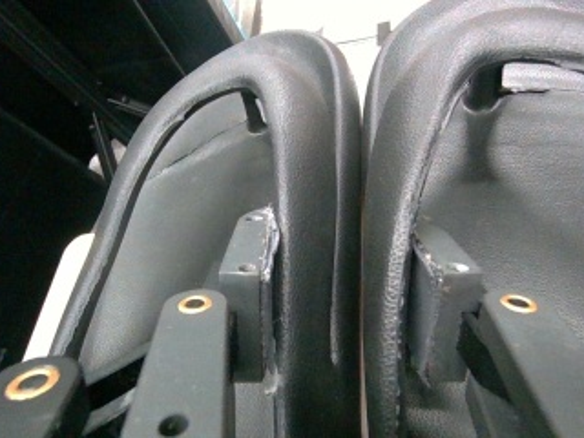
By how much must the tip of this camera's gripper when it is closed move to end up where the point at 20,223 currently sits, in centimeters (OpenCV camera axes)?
(-78.2, 0.7, 102.7)

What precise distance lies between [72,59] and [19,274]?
0.666 meters

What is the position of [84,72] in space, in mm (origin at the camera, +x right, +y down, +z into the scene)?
(-664, -472, 1279)

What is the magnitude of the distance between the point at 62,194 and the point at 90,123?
0.979ft

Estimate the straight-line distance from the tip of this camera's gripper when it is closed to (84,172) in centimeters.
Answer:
142.9

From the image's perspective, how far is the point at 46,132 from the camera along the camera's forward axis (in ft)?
4.170

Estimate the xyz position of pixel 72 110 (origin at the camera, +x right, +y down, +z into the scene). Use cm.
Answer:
(-74.4, -36.8, 135.2)

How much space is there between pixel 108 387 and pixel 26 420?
14mm

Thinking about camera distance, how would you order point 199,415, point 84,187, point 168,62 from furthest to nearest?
1. point 84,187
2. point 168,62
3. point 199,415

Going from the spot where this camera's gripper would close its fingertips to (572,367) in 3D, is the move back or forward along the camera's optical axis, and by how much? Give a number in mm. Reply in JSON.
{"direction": "back", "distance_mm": 58}

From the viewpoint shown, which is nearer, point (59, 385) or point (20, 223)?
point (59, 385)

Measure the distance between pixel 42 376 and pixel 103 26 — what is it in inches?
50.76

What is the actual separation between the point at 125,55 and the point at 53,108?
0.314 meters

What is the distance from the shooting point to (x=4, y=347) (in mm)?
1074

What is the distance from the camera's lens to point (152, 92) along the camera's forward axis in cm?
135.0

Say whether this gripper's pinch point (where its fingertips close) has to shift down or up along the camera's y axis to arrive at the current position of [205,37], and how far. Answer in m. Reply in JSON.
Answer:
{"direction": "up", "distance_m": 0.514}

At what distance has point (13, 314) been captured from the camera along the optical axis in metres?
1.101

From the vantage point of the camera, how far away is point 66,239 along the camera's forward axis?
49.55 inches

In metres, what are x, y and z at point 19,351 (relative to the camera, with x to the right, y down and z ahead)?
(-0.752, 0.365, 1.103)

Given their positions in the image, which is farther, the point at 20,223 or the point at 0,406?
the point at 20,223

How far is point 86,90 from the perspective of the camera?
130.2 centimetres

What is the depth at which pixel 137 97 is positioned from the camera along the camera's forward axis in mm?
1393

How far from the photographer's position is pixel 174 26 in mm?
1086

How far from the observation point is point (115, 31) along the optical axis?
1122 millimetres

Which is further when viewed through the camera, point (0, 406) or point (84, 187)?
point (84, 187)

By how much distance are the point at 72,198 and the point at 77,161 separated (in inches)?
4.85

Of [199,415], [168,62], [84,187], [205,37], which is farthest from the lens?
[84,187]
